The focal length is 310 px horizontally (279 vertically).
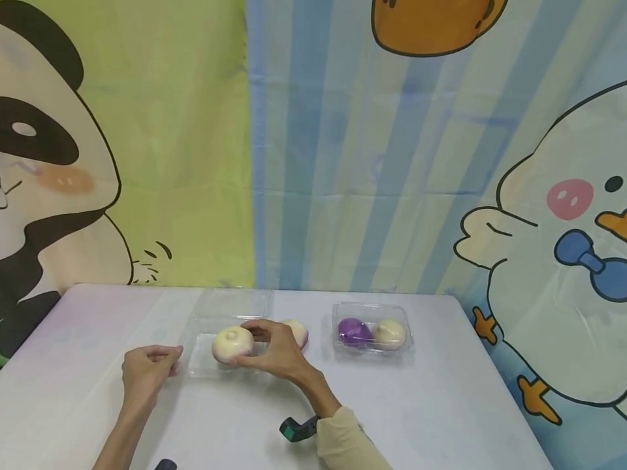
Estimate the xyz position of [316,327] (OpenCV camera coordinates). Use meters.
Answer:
(0.006, 0.241, 0.715)

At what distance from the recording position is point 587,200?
1.837 feet

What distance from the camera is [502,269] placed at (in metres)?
0.736

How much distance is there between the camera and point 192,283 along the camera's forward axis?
30.72 inches

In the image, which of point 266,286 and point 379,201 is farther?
point 266,286

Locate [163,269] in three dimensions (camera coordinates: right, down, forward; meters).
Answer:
(-0.357, 0.092, 0.728)

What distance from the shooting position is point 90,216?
623 millimetres

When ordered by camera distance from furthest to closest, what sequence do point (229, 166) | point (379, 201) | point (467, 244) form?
point (467, 244)
point (379, 201)
point (229, 166)

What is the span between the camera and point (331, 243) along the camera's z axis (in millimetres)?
698

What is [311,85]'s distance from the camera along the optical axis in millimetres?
480

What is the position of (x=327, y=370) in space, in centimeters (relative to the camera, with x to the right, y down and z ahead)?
(2.9, 31.2, 63.2)

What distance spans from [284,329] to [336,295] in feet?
0.916

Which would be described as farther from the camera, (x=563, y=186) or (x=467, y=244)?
(x=467, y=244)

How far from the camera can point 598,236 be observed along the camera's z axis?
528 mm

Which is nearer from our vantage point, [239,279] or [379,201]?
[379,201]

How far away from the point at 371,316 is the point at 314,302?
15.3cm

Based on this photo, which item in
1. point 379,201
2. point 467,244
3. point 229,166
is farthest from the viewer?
point 467,244

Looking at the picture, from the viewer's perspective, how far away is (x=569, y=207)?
23.43 inches

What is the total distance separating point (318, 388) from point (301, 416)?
0.110 meters

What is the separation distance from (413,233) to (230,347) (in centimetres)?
47.5

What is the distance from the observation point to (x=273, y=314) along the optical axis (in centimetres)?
73.1

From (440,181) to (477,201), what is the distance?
0.108 metres

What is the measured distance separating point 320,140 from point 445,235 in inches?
16.08
